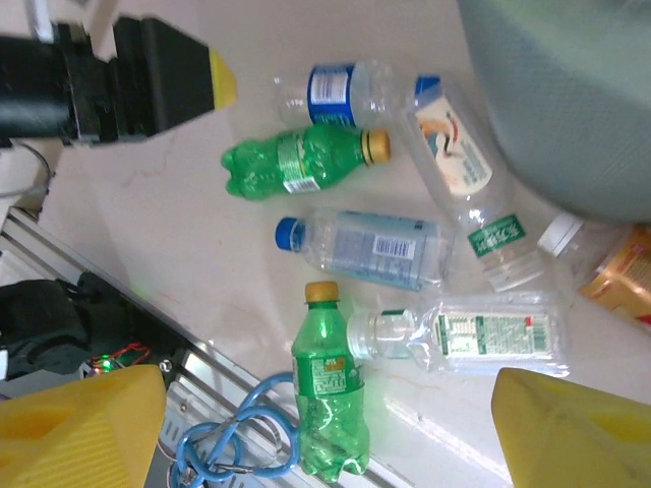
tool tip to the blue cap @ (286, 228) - 281 millimeters.
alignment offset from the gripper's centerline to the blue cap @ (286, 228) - 38 millimeters left, 80 millimeters down.
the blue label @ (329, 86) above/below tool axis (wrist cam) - 38 millimeters up.
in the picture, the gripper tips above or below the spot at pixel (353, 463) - Above.
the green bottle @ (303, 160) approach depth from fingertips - 276 millimeters.
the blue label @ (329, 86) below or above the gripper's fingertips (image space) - Above.
